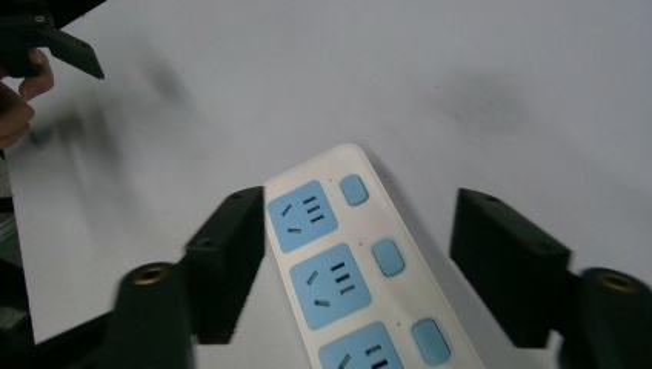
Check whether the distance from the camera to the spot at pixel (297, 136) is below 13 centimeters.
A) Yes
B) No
B
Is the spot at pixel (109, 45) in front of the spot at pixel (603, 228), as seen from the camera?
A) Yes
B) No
B
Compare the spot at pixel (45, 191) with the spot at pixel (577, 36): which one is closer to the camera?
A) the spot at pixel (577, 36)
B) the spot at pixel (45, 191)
A
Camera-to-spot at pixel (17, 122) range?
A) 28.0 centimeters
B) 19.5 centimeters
A
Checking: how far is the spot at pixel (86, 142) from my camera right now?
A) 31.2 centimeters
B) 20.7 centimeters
A
